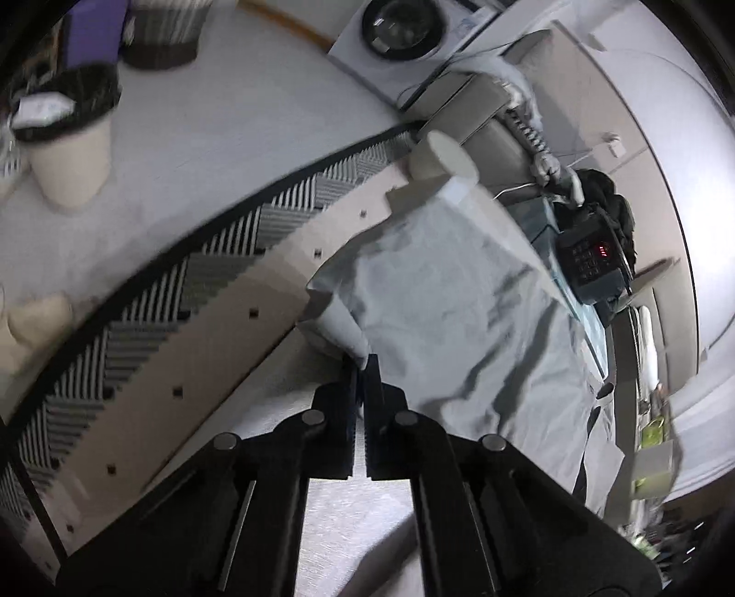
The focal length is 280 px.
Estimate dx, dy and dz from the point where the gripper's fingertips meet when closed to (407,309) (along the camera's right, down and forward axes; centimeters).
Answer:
(3.2, -2.3, 5.4)

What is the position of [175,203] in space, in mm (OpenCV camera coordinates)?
(-492, -236, 622)

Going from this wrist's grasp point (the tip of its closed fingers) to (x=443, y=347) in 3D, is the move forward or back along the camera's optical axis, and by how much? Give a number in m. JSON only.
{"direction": "forward", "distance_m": 0.060}

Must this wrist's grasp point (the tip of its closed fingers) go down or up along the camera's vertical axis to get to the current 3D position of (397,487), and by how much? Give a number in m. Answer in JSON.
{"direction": "down", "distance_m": 0.084}

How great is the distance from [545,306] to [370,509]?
31.7 centimetres

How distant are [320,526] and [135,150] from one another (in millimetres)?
1000

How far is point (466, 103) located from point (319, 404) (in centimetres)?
151.7

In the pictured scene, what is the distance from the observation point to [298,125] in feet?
3.294

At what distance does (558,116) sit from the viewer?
50.09 inches

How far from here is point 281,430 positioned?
0.074 m

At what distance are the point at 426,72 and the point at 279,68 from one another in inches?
33.37

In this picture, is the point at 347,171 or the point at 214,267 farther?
the point at 347,171

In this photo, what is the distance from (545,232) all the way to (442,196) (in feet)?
2.840

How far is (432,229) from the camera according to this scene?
0.234 metres

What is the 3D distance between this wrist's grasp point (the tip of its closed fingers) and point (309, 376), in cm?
2.9

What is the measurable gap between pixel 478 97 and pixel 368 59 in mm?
789

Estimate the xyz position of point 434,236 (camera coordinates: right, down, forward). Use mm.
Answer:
(64, -47, 232)

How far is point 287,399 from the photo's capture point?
0.132 metres

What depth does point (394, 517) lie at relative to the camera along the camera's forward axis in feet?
0.433

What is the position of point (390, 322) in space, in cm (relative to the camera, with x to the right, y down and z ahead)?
(1.9, 1.9, 17.4)

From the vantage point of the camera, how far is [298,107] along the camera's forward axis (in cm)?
106.3

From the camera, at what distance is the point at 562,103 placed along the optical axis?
1.196 metres

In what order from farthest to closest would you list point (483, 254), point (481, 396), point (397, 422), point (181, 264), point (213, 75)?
point (213, 75) → point (181, 264) → point (483, 254) → point (481, 396) → point (397, 422)

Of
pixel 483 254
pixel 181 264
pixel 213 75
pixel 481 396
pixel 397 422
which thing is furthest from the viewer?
pixel 213 75

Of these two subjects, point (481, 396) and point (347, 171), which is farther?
point (347, 171)

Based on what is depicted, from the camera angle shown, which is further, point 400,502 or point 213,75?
point 213,75

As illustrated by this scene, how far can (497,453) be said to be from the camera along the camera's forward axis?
62 mm
